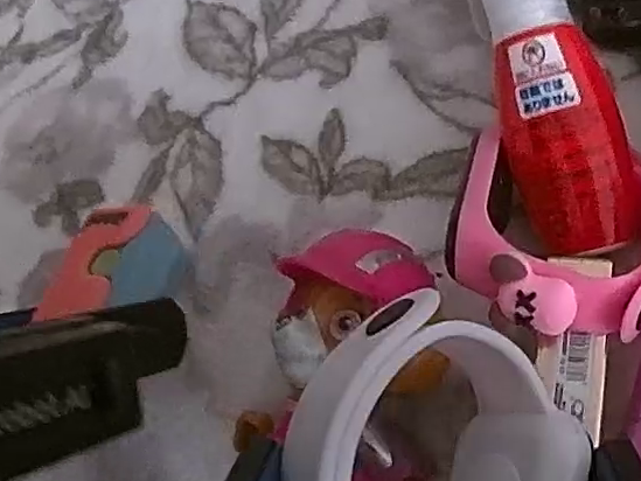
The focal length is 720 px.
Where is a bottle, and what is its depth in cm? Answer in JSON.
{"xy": [563, 131], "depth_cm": 15.3}
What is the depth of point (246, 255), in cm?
20.3
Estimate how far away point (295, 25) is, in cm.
23.7
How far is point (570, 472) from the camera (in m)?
0.111
